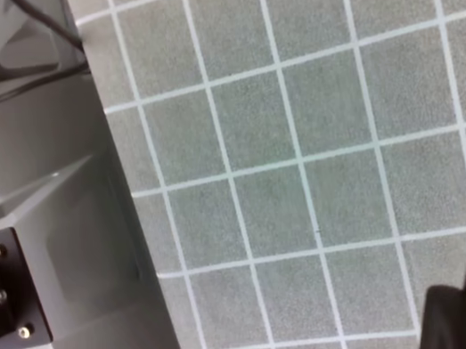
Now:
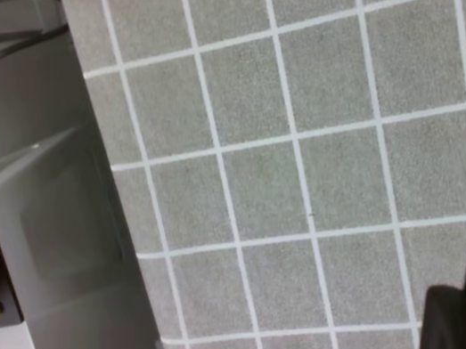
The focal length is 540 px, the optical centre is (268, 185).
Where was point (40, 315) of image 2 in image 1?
[66, 335]
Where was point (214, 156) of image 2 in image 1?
[226, 180]
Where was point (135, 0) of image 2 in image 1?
[150, 41]
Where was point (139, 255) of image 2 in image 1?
[159, 274]
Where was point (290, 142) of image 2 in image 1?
[296, 165]
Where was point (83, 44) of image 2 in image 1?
[103, 83]
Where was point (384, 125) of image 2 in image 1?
[381, 147]
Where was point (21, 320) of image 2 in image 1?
[51, 339]
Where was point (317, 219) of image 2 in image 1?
[324, 235]
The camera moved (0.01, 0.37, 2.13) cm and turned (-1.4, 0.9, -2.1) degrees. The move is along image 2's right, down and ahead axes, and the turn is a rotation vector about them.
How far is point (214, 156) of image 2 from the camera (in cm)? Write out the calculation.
In image 1: (226, 180)
Lens distortion: small
Corrected for the turn = (226, 180) rotated by (1.4, -0.9, 2.1) degrees = (218, 165)
Shift in y = 165 - 156 = 9 px, too small to triangulate
Depth by eye ≈ 26.6 cm
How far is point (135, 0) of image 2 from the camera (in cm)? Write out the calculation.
In image 1: (150, 41)
Lens distortion: small
Corrected for the turn = (150, 41) rotated by (1.4, -0.9, 2.1) degrees = (146, 22)
Shift in y = 22 - 0 = 22 px
Pixels from centre = 22 - 185 = -163 px
Depth = (focal length · move down - pixels from centre · move ahead) / shift = (540 · 0.37 - (-163) · 2.13) / 22 = (199.8 - (-347.19)) / 22 = 546.99 / 22 = 24.9 cm
